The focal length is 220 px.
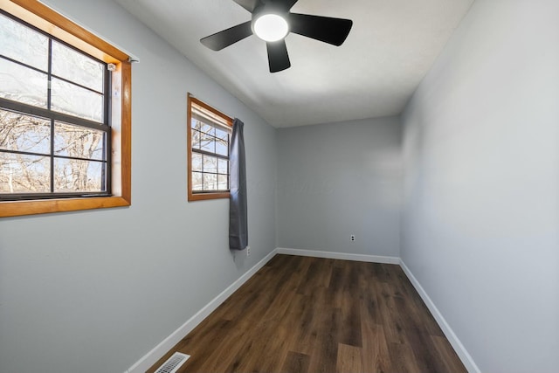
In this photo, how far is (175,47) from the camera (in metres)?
1.83

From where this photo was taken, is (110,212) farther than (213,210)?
No

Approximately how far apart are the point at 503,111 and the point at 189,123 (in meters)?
2.17

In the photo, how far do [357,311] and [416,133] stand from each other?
2.15m

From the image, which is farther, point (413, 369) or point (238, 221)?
point (238, 221)

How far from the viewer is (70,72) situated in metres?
1.24

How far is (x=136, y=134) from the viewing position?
1498 millimetres

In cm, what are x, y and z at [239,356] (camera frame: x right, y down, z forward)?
(-30, 127, 164)

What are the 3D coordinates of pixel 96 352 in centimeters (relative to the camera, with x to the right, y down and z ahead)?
(-104, 94, 125)

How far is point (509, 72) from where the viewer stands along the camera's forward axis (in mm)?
1097

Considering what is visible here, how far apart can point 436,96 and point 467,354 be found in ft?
6.72

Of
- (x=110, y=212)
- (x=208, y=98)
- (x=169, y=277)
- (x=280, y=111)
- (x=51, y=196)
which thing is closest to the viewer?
(x=51, y=196)

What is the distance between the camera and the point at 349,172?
12.6 feet

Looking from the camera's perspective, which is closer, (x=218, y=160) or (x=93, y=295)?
(x=93, y=295)

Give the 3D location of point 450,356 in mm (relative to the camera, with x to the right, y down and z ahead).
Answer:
(1257, 1254, 1616)

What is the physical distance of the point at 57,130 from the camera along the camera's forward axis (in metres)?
1.17

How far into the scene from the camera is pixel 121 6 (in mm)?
1408

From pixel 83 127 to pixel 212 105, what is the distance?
1.27 meters

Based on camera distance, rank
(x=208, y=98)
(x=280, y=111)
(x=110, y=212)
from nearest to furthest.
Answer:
(x=110, y=212) → (x=208, y=98) → (x=280, y=111)

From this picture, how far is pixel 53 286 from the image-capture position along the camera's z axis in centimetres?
108

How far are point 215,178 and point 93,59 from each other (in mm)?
1425

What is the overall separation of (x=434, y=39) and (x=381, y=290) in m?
2.62

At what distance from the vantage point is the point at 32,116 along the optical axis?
1068mm
